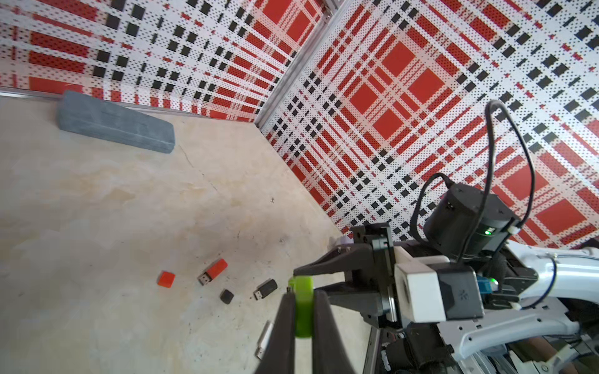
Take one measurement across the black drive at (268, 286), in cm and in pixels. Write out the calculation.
Physical span ≈ 4.9 cm
Endpoints: (254, 296), (276, 282)
Apparent span = sqrt((276 - 254)^2 + (296 - 282)^2) = 26 px
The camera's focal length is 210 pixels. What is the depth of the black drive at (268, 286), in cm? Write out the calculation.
Depth = focal length * physical span / apparent span = 210 * 4.9 / 26 = 39.6 cm
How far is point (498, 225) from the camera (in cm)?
20.5
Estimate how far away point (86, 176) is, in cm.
31.6
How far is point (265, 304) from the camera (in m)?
0.381
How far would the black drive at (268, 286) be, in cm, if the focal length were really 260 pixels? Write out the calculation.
Depth = focal length * physical span / apparent span = 260 * 4.9 / 26 = 49.0 cm
